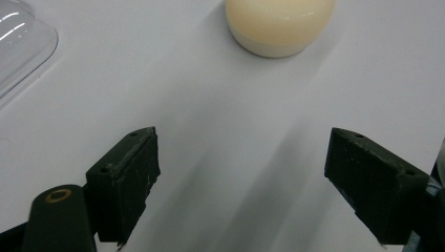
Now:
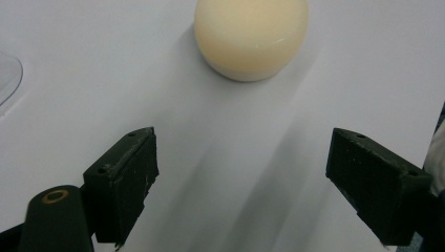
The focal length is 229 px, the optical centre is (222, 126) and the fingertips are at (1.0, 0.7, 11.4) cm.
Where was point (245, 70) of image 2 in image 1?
[271, 44]
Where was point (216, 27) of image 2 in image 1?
out of view
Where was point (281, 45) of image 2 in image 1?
[310, 19]
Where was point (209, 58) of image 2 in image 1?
[237, 30]
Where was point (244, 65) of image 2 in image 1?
[271, 37]
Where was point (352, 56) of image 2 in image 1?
[373, 40]
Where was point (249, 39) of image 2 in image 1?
[279, 11]
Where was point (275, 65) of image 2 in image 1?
[301, 40]
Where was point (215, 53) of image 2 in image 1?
[244, 23]
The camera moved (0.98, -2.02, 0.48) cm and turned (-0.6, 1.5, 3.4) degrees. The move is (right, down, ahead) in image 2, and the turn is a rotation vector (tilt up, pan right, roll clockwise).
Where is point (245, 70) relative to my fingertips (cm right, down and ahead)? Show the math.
In image 1: (271, 44)
Lens distortion: small
Corrected for the turn = (271, 44) rotated by (0.6, -1.5, -3.4) degrees = (260, 39)
Parallax in y = 39 - 70 = -31 px
Pixels from centre = 39 - 126 = -87 px
Depth = (focal length · move down - pixels from centre · move ahead) / parallax = (229 · (-2.02) - (-87) · 0.48) / (-31) = (-462.58 - (-41.76)) / (-31) = -420.82 / (-31) = 13.6 cm
Right of the camera = (x - centre x) · depth / focal length = (245 - 222) · 13.6 / 229 = 1.4 cm
Down from the camera = (y - centre y) · depth / focal length = (70 - 126) · 13.6 / 229 = -3.3 cm
Offset = (right, down, depth) - fingertips = (1.4, -3.3, 13.6) - (1.0, 0.7, 11.4) = (0.4, -4.0, 2.2) cm
Would the fingertips close on that exact spot? no
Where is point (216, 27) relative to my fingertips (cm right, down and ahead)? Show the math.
In image 1: out of view, so can't triangulate
Depth ≈ 12.2 cm
Right of the camera = (x - centre x) · depth / focal length = (216 - 222) · 12.2 / 229 = -0.3 cm
Down from the camera = (y - centre y) · depth / focal length = (27 - 126) · 12.2 / 229 = -5.3 cm
Offset = (right, down, depth) - fingertips = (-0.3, -5.3, 12.2) - (1.0, 0.7, 11.4) = (-1.3, -6.0, 0.8) cm
Would the fingertips close on that exact spot? no
